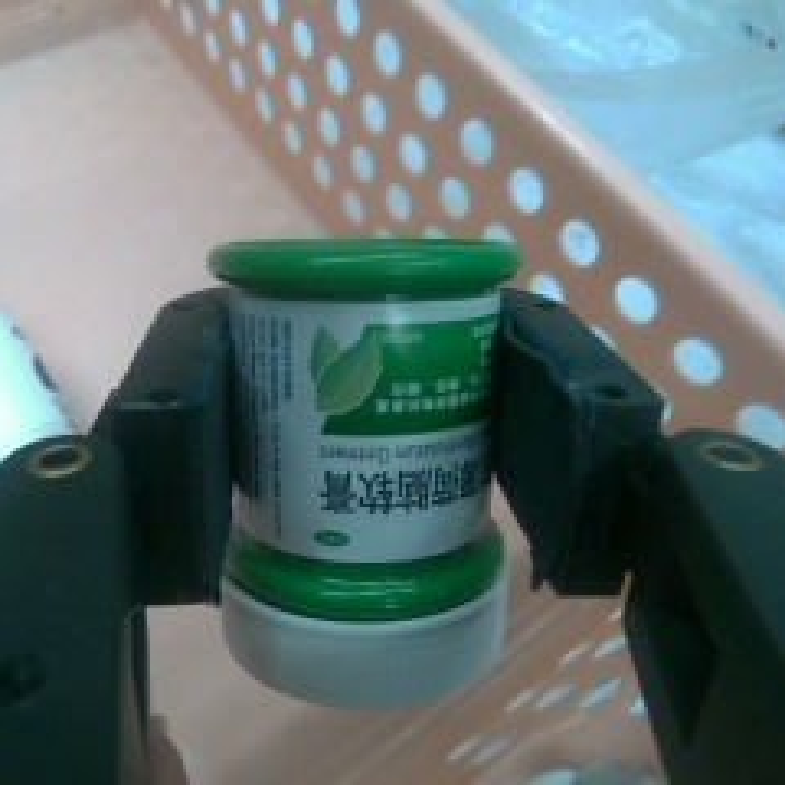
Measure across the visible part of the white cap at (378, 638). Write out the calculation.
True size: about 3.3 cm
Edges: (231, 646), (502, 633)
Size in the image = sqrt((502 - 231)^2 + (646 - 633)^2) = 271 px
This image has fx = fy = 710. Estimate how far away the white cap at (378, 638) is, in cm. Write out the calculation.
Depth = focal length * true size / size in the image = 710 * 3.3 / 271 = 8.6 cm
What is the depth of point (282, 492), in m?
0.081
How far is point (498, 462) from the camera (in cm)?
8.9
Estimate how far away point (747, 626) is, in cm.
5.1
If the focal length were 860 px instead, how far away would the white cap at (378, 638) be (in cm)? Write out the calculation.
Depth = focal length * true size / size in the image = 860 * 3.3 / 271 = 10.5 cm
